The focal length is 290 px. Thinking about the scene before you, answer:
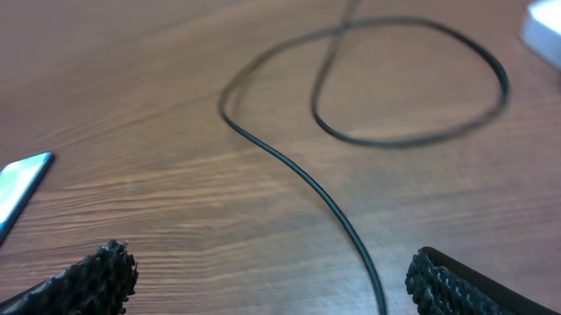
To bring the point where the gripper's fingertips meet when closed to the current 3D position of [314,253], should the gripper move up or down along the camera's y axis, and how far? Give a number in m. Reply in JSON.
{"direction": "down", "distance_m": 0.028}

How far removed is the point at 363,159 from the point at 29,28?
2.358ft

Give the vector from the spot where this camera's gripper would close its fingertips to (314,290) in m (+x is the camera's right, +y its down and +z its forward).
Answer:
(0.022, 0.046, 0.075)

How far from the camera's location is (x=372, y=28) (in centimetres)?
32.8

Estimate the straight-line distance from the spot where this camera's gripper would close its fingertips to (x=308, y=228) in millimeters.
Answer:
104

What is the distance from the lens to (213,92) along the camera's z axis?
0.348 meters

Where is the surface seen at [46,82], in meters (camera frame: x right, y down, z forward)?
(-0.481, -0.153, 0.586)

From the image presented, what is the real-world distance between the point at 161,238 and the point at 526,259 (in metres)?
0.239

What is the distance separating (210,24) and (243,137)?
0.314m

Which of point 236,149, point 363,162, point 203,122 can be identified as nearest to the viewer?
point 363,162

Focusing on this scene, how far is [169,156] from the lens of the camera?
0.969 feet

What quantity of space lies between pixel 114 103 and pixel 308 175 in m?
0.347

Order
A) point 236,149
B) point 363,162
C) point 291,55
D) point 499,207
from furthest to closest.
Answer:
point 291,55 > point 236,149 > point 363,162 > point 499,207

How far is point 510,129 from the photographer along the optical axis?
0.195m

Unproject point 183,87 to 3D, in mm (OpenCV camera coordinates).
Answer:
(-126, -91, 380)

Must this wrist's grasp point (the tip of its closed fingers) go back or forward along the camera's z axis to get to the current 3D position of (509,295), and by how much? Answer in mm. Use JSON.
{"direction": "back", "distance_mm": 32}

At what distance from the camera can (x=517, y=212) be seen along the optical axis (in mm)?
162

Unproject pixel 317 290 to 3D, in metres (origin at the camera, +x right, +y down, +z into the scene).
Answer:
(0.024, 0.080, 0.169)

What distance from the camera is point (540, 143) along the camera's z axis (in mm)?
182

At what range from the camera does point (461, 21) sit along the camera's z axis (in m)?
0.285

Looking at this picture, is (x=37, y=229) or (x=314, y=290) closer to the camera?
(x=314, y=290)

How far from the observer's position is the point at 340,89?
0.909 ft

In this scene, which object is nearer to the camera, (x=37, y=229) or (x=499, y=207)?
(x=499, y=207)

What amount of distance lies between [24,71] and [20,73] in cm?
1.6

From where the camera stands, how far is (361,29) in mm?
334

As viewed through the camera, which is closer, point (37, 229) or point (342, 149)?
point (342, 149)

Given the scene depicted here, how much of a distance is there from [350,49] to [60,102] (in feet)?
1.619
